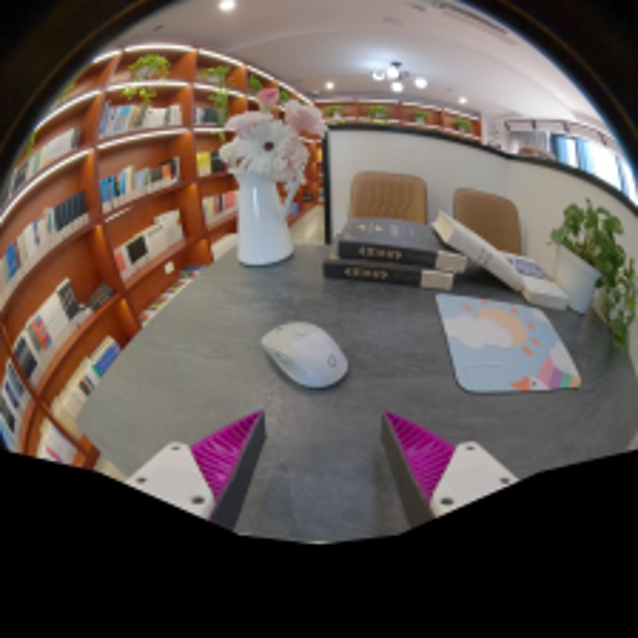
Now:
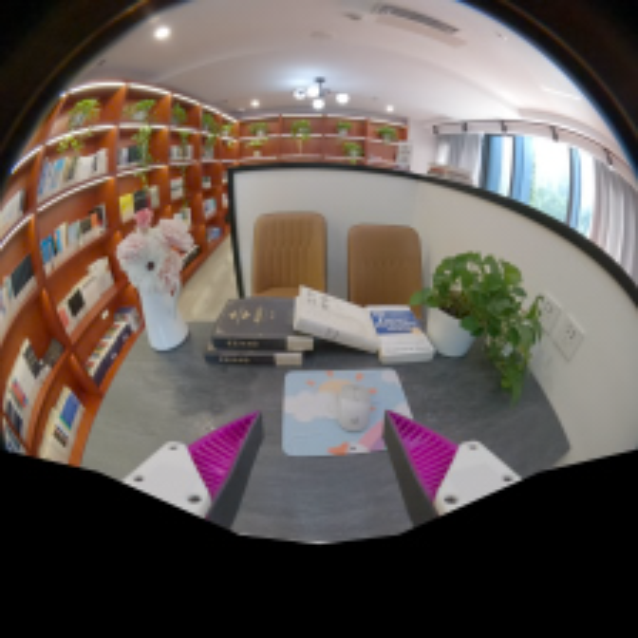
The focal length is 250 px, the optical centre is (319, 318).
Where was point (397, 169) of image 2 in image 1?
[489, 146]
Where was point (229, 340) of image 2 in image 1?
[363, 246]
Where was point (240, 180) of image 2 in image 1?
[335, 138]
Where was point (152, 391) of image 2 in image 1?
[238, 304]
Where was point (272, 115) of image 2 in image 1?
[346, 99]
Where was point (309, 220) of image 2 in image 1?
[409, 182]
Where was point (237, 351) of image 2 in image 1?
[372, 262]
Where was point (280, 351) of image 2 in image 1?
[428, 268]
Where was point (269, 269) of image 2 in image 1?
hidden
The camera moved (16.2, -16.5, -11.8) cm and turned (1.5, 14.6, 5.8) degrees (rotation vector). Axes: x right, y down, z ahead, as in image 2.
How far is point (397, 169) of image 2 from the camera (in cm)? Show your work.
Match in image 1: (489, 146)
Lens distortion: too large to triangulate
Depth by eye ≈ 123.6 cm
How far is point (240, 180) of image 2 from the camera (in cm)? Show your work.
Match in image 1: (335, 138)
Lens distortion: too large to triangulate
Depth by eye ≈ 125.8 cm
